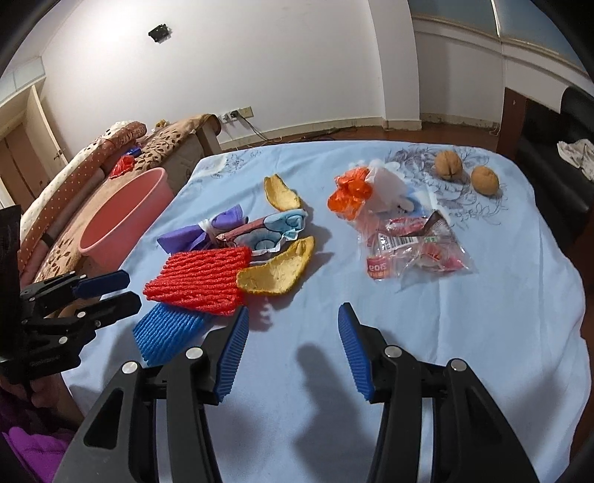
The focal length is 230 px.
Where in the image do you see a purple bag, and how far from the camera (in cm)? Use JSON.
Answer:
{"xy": [201, 230], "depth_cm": 21.1}

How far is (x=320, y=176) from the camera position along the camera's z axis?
0.27 m

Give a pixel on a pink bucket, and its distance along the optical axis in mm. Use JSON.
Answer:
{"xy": [123, 212], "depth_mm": 400}

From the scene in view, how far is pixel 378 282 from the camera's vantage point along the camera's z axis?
0.531ft

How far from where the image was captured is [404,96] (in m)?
1.18

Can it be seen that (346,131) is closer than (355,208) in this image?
No

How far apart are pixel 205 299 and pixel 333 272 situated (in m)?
0.10

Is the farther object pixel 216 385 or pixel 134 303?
pixel 134 303

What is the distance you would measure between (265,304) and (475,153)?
32.6 cm

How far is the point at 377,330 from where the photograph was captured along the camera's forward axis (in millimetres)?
93

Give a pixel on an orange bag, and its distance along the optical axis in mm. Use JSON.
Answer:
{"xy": [351, 193], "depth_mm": 191}

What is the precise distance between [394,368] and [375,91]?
5.917 ft

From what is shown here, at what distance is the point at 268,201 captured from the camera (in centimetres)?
24.4

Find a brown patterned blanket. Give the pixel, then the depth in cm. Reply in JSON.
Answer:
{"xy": [111, 149], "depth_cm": 58.4}

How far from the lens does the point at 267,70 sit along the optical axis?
1241 millimetres

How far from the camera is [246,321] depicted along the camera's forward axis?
11.6 centimetres

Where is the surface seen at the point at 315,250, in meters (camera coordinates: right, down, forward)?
(0.017, -0.002, 0.197)

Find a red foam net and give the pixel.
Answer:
(201, 279)

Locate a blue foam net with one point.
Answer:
(167, 334)

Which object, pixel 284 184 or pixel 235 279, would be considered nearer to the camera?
pixel 235 279

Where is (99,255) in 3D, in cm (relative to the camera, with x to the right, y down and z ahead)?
(-30.4, 0.5, 25.7)

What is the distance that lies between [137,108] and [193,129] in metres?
1.39

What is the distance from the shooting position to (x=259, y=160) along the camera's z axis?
1.069 feet
